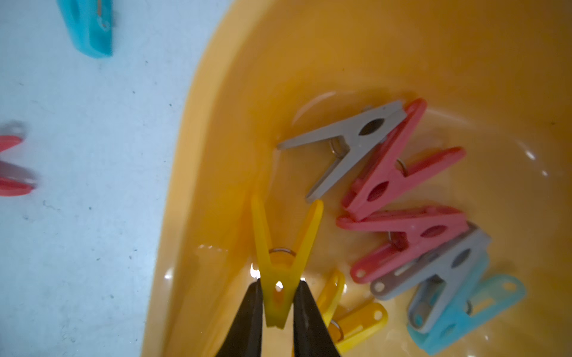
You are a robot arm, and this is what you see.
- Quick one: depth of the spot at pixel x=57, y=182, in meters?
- 0.113 metres.
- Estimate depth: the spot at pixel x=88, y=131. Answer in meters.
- 0.108 metres.
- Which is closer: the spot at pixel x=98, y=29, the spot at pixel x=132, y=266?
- The spot at pixel x=98, y=29.
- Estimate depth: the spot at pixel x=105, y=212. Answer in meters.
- 0.115 metres.
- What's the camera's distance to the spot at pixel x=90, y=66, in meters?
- 0.103 metres.
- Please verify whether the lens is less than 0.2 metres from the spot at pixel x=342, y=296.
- Yes.
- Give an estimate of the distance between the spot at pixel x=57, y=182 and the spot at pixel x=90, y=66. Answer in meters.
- 0.064 metres.
